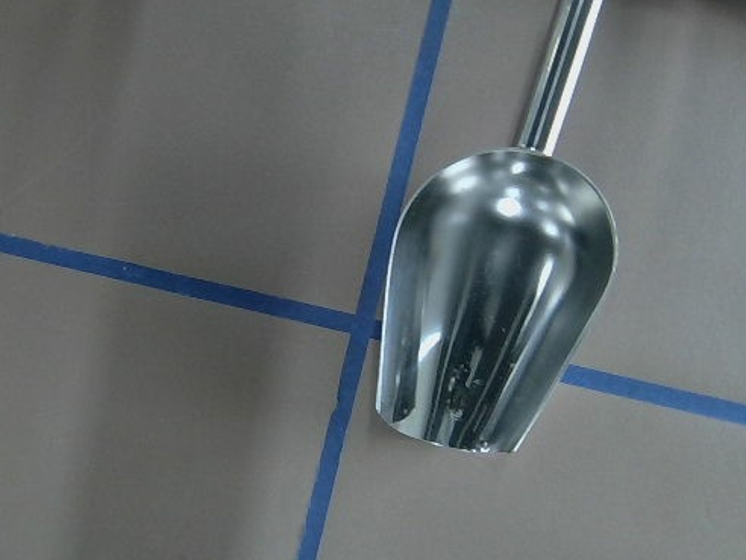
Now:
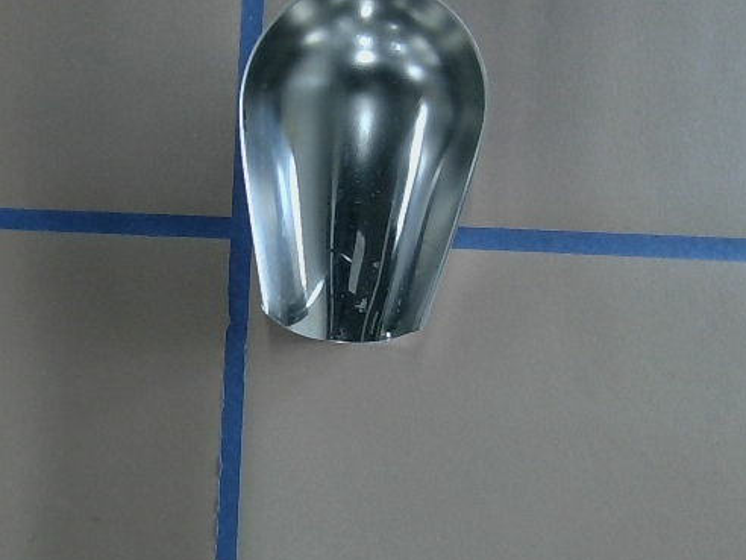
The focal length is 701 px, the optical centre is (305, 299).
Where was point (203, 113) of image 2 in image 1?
[347, 217]
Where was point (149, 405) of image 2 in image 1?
[249, 466]
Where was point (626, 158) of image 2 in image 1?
[716, 328]
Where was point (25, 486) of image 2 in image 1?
[124, 517]
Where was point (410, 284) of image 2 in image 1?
[508, 407]
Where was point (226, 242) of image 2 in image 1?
[346, 335]
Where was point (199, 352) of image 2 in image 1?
[303, 427]
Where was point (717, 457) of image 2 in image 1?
out of view
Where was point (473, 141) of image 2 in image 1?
[594, 299]
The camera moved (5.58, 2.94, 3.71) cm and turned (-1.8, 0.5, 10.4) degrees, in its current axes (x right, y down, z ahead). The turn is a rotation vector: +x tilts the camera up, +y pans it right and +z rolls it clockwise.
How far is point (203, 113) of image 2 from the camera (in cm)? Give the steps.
In image 1: (347, 217)
Lens distortion: small
With the camera's turn undone = (347, 217) rotated by (1.8, -0.5, -10.4) degrees = (324, 189)
Disparity in x = 324 - 203 = 121 px
Pixels from centre = 324 - 305 = 19 px
Depth = (focal length * move right - pixels from centre * move ahead) / disparity = (701 * 5.58 - 19 * 3.71) / 121 = (3911.58 - 70.49) / 121 = 3841.09 / 121 = 31.7 cm
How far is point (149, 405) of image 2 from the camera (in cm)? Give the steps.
In image 1: (249, 466)
Lens distortion: small
With the camera's turn undone = (249, 466) rotated by (1.8, -0.5, -10.4) degrees = (272, 451)
Disparity in x = 272 - 149 = 123 px
Pixels from centre = 272 - 305 = -33 px
Depth = (focal length * move right - pixels from centre * move ahead) / disparity = (701 * 5.58 - (-33) * 3.71) / 123 = (3911.58 - (-122.43)) / 123 = 4034.01 / 123 = 32.8 cm
